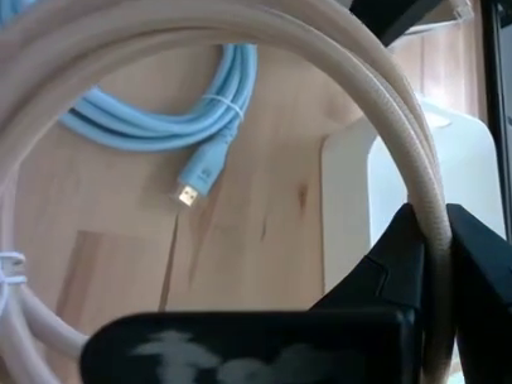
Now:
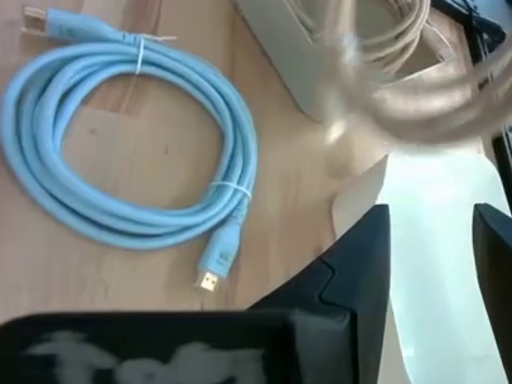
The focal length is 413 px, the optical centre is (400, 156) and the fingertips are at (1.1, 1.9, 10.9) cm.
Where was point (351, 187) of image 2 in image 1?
[345, 132]
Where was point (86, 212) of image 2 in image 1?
[71, 101]
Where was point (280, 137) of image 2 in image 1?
[281, 64]
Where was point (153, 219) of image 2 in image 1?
[139, 119]
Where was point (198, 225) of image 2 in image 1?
[185, 136]
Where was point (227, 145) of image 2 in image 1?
[225, 59]
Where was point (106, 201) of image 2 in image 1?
[92, 90]
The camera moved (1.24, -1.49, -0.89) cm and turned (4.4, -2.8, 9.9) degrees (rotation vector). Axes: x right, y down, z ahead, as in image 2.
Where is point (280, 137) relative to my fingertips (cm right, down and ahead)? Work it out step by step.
In image 1: (281, 64)
Lens distortion: small
With the camera's turn undone = (281, 64) rotated by (-4.4, 2.8, -9.9) degrees = (293, 117)
Shift in y = 117 - 137 = -20 px
Pixels from centre = 117 - 156 = -39 px
Depth = (focal length · move down - pixels from centre · move ahead) / shift = (413 · (-1.49) - (-39) · (-0.89)) / (-20) = (-615.37 - 34.71) / (-20) = -650.08 / (-20) = 32.5 cm
Right of the camera = (x - centre x) · depth / focal length = (280 - 400) · 32.5 / 413 = -9.4 cm
Down from the camera = (y - centre y) · depth / focal length = (137 - 156) · 32.5 / 413 = -1.5 cm
Offset = (right, down, depth) - fingertips = (-9.4, -1.5, 32.5) - (1.1, 1.9, 10.9) = (-10.5, -3.4, 21.6) cm
Between the fingers? no
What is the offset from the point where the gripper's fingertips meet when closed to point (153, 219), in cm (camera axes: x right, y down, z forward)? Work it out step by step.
In image 1: (139, 119)
Lens distortion: small
With the camera's turn undone = (139, 119) rotated by (-4.4, 2.8, -9.9) degrees = (167, 194)
Shift in y = 194 - 219 = -25 px
Pixels from centre = 194 - 156 = 38 px
Depth = (focal length · move down - pixels from centre · move ahead) / shift = (413 · (-1.49) - 38 · (-0.89)) / (-25) = (-615.37 - (-33.82)) / (-25) = -581.55 / (-25) = 23.3 cm
Right of the camera ≈ -14.2 cm
Down from the camera ≈ 3.5 cm
Offset = (right, down, depth) - fingertips = (-14.2, 3.5, 23.3) - (1.1, 1.9, 10.9) = (-15.3, 1.6, 12.4) cm
Between the fingers? no
